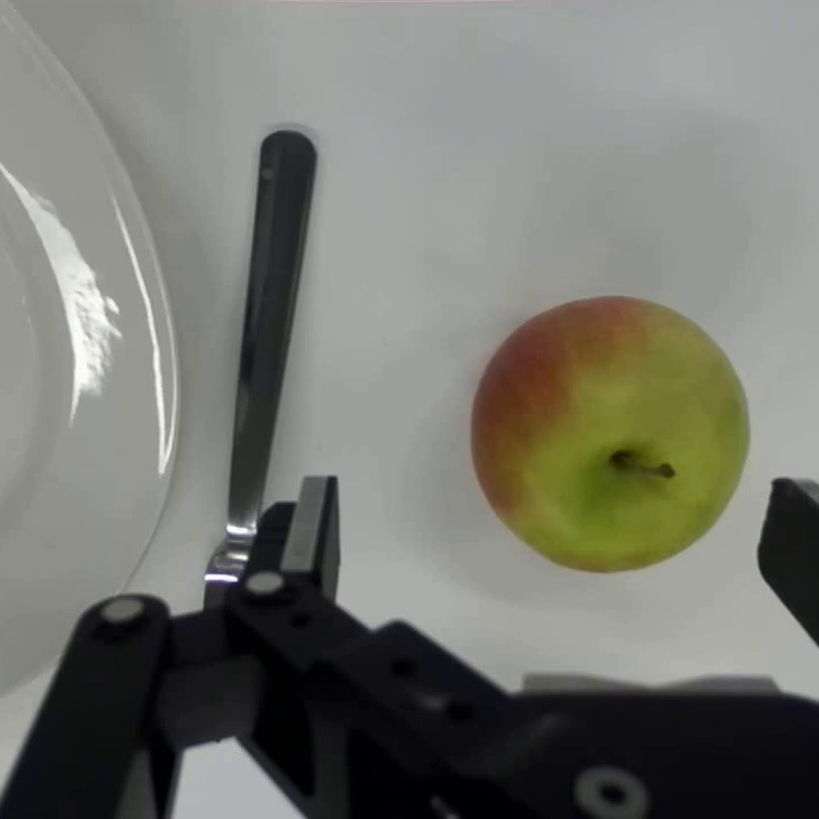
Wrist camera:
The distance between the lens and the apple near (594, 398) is 0.17m.
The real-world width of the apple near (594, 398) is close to 0.06m.
